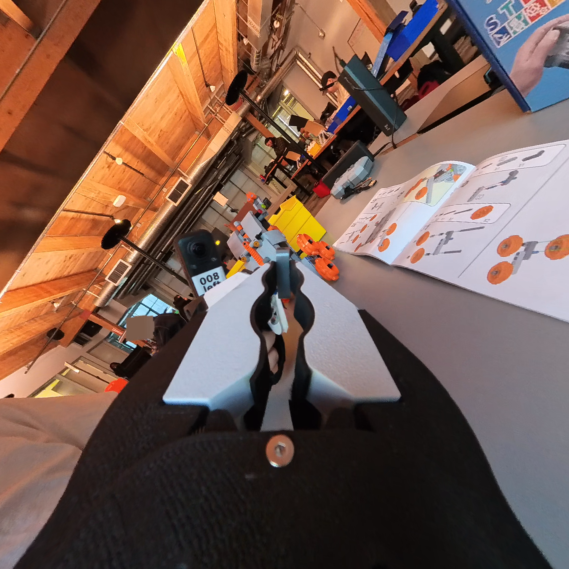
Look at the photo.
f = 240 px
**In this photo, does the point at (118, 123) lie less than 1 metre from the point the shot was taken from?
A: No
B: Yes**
A

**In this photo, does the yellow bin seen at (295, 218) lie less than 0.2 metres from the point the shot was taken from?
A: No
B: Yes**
A

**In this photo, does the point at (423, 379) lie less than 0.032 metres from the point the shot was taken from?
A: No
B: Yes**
A

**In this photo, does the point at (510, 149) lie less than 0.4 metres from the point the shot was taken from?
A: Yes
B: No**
A

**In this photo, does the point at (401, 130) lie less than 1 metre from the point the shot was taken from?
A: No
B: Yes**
B

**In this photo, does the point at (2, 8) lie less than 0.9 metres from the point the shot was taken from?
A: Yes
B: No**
B

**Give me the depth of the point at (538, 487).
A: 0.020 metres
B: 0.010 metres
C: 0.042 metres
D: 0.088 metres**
D

